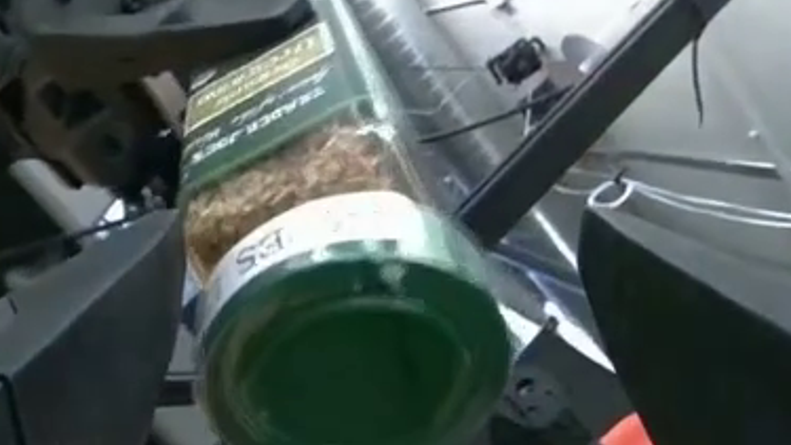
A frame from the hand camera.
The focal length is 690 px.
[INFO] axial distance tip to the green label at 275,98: 29 millimetres
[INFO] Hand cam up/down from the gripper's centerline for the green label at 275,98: up
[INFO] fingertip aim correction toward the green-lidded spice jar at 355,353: left: 4 millimetres and down: 5 millimetres
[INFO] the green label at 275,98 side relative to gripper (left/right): left
